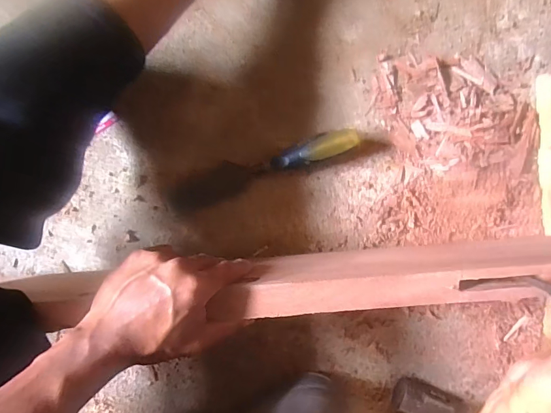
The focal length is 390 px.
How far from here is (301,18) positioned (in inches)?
17.97

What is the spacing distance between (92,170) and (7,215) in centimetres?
15.8

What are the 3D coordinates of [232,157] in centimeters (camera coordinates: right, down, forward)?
(-5.2, -5.9, 47.0)

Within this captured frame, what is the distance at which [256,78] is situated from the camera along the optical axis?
464mm

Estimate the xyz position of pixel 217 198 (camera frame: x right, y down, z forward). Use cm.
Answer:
(-7.0, -0.9, 47.1)

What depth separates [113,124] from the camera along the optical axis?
1.550ft

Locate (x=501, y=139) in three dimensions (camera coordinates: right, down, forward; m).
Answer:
(0.264, -0.078, 0.452)

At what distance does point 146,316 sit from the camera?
30.7cm

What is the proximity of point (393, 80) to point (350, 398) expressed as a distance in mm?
401

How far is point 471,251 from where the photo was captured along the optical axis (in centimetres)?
39.3

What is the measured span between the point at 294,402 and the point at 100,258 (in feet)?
0.976

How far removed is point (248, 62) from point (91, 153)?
22.3 cm

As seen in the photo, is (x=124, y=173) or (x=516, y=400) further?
(x=124, y=173)

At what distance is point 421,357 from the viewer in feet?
1.612

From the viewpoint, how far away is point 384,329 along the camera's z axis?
0.487 metres

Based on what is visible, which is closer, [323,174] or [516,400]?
[516,400]

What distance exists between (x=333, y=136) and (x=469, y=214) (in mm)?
192

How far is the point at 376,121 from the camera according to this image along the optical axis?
46.6 centimetres

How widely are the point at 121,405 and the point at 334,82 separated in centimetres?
49.3

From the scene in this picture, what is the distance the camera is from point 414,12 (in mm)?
457
